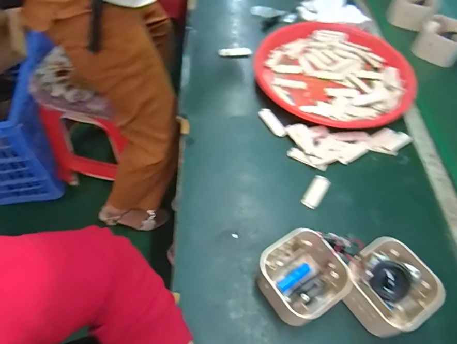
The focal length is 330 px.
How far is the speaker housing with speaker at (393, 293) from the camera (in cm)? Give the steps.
Endpoints: (354, 255), (419, 327)
True size: about 11.6 cm
Size in the image = sqrt((419 - 354)^2 + (327 - 255)^2) = 97 px
Distance = focal length * true size / size in the image = 330 * 11.6 / 97 = 39.5 cm
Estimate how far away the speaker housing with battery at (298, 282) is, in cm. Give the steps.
Endpoints: (275, 241), (326, 312)
True size: about 10.6 cm
Size in the image = sqrt((326 - 275)^2 + (312 - 241)^2) = 87 px
Distance = focal length * true size / size in the image = 330 * 10.6 / 87 = 40.2 cm
